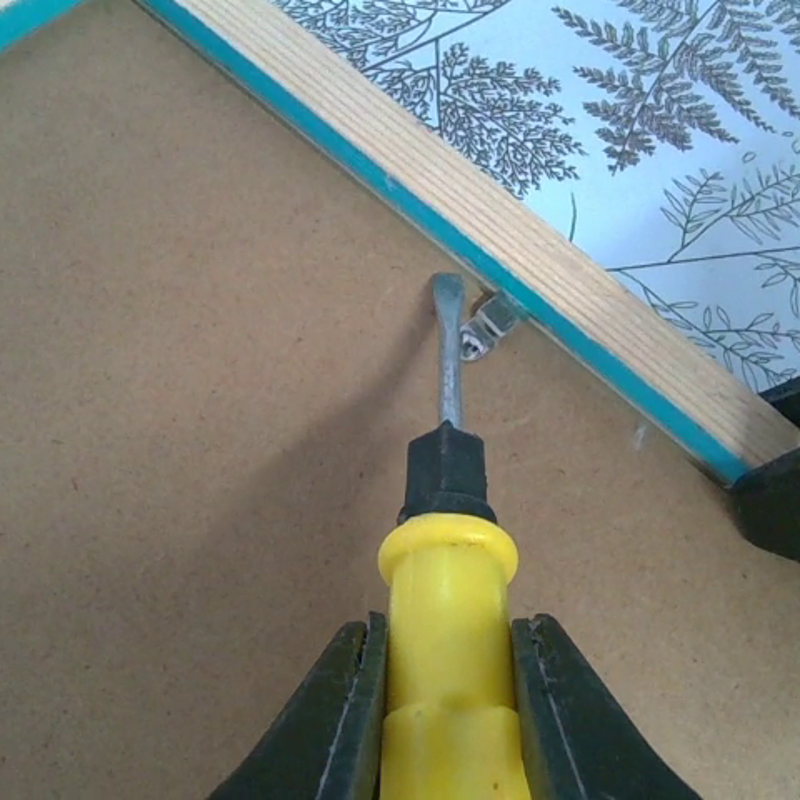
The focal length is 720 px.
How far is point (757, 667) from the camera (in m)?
0.14
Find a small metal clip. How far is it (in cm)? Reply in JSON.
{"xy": [497, 315], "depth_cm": 14.8}
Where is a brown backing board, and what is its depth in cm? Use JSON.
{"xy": [80, 367], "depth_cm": 13.1}
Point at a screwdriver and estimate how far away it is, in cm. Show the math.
Pixel: (449, 559)
Opposite edges: (387, 537), (508, 536)
Span in the image = sqrt((508 - 387)^2 + (537 - 536)^2) = 121 px
Physical span ≈ 1.6 cm
Depth = focal length * physical span / span in the image = 720 * 1.6 / 121 = 9.5 cm
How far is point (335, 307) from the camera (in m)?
0.14
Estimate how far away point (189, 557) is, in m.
0.12
